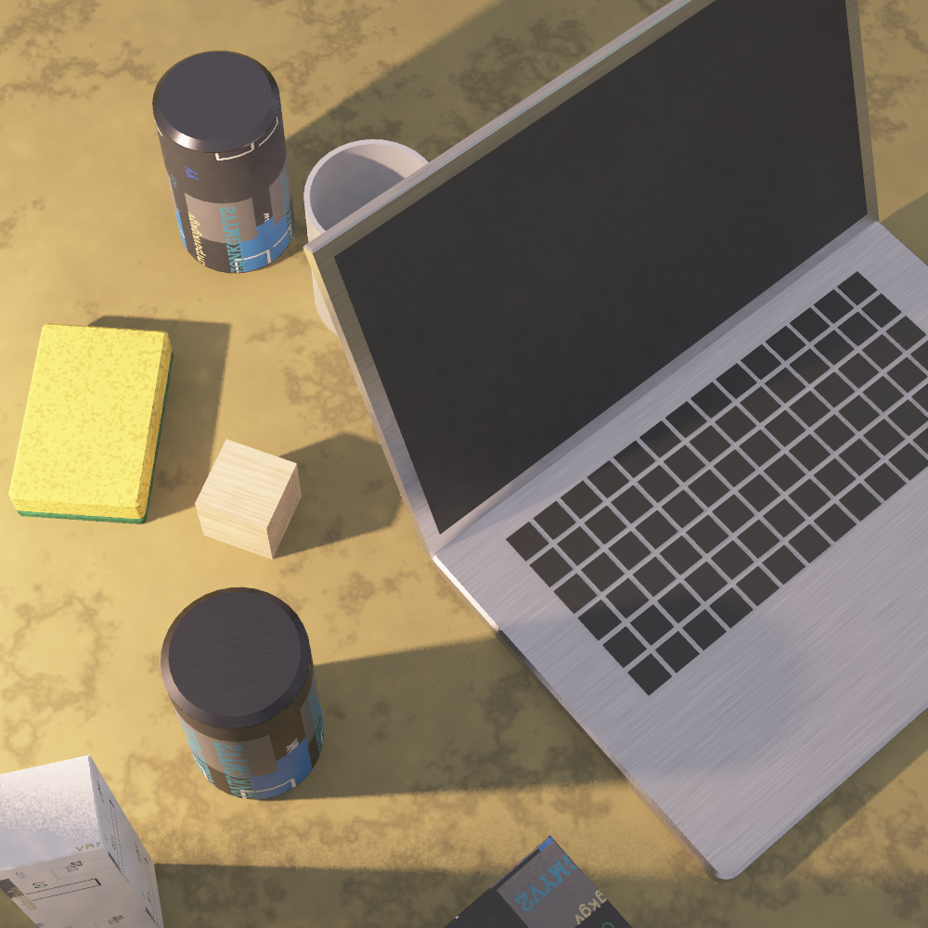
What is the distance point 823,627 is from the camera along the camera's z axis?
2.914ft

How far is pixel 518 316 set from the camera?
0.858 meters

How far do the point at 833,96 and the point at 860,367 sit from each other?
14.9 centimetres

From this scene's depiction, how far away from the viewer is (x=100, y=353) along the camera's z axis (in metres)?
0.937

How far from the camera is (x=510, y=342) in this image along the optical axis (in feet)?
2.831

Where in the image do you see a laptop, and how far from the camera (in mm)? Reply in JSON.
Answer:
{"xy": [669, 407], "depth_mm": 943}

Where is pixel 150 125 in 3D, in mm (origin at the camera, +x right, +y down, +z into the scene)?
(-187, -202, 1035)

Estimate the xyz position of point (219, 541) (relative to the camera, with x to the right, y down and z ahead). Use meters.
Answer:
(-0.130, 0.041, 0.916)

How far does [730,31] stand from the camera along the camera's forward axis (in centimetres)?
85.5

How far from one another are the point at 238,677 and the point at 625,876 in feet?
0.737

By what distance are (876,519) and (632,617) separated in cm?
14.4

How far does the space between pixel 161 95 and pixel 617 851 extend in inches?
17.63

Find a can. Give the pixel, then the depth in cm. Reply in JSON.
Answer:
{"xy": [225, 160], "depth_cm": 89.0}

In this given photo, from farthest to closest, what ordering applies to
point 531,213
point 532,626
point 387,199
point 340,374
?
point 340,374 > point 532,626 > point 531,213 > point 387,199

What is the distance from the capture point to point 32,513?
36.03 inches

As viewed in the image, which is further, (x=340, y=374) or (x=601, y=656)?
(x=340, y=374)

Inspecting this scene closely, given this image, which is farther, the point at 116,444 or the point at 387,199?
the point at 116,444

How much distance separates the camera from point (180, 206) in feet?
3.105

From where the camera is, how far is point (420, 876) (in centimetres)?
83.9
